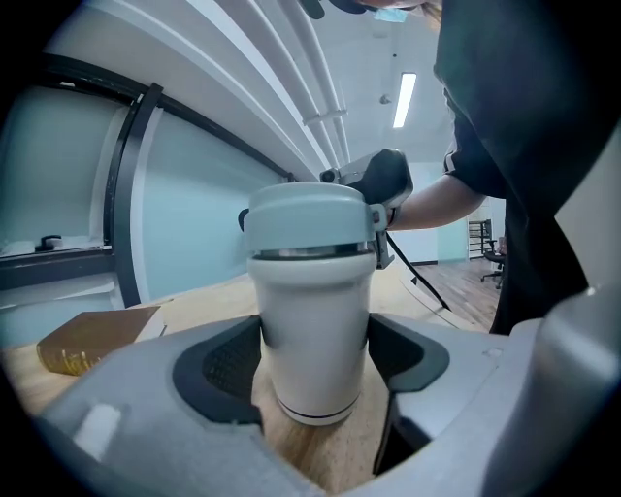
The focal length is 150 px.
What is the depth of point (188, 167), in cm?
70.4
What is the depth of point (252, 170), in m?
1.30
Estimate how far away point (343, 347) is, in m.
0.07
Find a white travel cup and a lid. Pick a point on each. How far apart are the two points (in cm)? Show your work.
White travel cup: at (309, 233), depth ≈ 6.2 cm
Lid: at (289, 215), depth ≈ 6.2 cm
Offset in the image plane ≈ 1.2 cm
Depth offset = 6.2 − 6.2 = 0.0 cm
Straight-line distance = √(offset in the image plane² + depth offset²) = √(1.2² + 0.0²) = 1.2 cm
